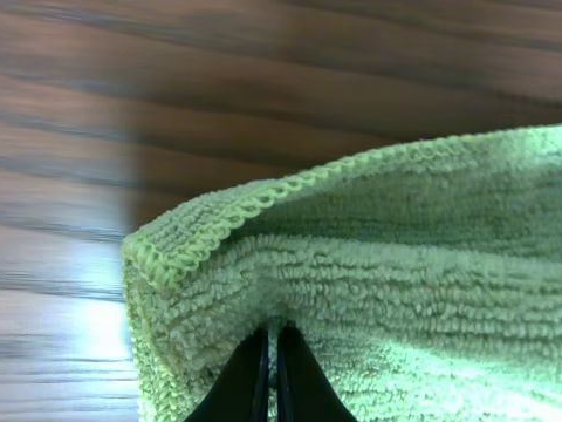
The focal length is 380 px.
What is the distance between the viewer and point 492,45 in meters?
0.083

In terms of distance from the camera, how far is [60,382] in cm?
9.2

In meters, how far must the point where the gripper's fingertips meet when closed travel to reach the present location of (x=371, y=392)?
0.031

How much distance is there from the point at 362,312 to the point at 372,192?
0.029 meters

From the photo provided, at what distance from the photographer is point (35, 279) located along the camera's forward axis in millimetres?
85

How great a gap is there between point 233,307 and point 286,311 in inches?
0.50

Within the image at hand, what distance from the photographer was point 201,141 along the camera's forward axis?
8.2 cm

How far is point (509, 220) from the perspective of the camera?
10.1cm

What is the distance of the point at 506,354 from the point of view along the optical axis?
99 millimetres

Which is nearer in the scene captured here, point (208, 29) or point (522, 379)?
point (208, 29)

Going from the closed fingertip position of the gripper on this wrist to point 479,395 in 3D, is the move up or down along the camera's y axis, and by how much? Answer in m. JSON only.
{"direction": "down", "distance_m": 0.017}

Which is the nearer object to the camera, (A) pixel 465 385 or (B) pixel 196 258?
(B) pixel 196 258

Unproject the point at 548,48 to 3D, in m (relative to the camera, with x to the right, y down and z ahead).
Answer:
(0.059, -0.036, 0.085)

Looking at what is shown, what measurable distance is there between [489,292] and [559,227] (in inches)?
1.05

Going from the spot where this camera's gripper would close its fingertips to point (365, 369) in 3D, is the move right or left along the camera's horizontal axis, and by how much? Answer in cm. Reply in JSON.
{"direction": "right", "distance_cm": 2.5}

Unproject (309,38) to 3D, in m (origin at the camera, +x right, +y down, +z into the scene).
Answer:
(0.006, -0.036, 0.079)

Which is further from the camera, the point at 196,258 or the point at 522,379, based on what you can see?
the point at 522,379

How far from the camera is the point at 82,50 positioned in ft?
0.244

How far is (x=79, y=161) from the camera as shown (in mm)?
80

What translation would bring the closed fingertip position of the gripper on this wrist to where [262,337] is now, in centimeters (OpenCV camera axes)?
(-0.1, -0.6, -1.0)

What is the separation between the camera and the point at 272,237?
0.091 metres

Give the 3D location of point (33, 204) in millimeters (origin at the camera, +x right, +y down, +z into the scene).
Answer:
(-54, -1, 81)

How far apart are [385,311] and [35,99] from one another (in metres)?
0.092

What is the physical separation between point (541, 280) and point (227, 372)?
0.082 metres
